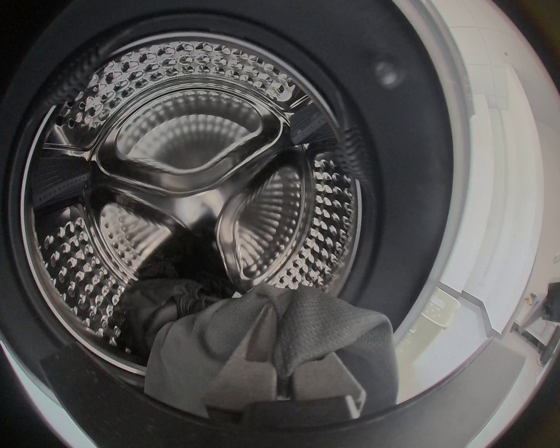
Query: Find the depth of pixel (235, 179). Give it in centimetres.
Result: Close to 26.8 centimetres.
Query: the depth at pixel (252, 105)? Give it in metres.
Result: 0.267 metres, roughly.
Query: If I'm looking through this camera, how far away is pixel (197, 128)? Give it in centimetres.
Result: Its depth is about 24.2 centimetres.
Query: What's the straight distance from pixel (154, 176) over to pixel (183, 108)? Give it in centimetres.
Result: Looks like 14.6 centimetres.
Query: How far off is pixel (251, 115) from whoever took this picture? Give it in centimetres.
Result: 27.3 centimetres.
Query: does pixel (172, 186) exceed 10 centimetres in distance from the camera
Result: yes
